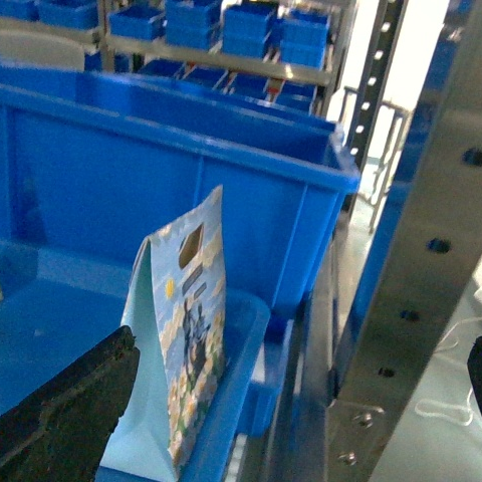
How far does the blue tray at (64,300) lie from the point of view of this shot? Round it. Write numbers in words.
Thirty-nine centimetres.
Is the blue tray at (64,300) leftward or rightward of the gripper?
Left.
